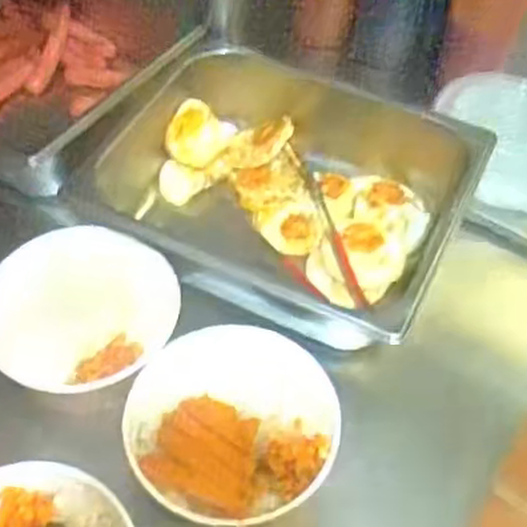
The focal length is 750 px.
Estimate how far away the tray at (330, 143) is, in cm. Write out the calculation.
Edges: (75, 172), (410, 323)
Real span ≈ 36.3 cm
Span in the image = sqrt((410 - 75)^2 + (323 - 172)^2) = 367 px
Depth = focal length * real span / span in the image = 750 * 36.3 / 367 = 74.2 cm
